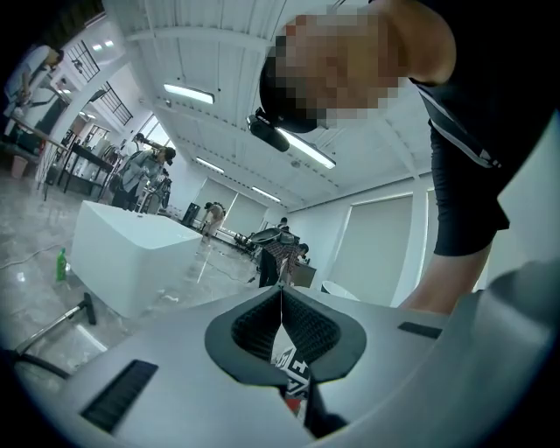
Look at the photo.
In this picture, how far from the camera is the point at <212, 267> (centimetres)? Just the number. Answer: 238.5
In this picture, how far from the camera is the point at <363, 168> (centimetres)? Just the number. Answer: 228.6
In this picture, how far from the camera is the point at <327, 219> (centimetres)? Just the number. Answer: 363.9
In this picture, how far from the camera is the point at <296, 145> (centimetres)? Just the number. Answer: 208.3
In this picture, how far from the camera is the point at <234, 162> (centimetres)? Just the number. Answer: 424.2
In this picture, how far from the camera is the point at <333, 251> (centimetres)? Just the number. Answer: 295.0
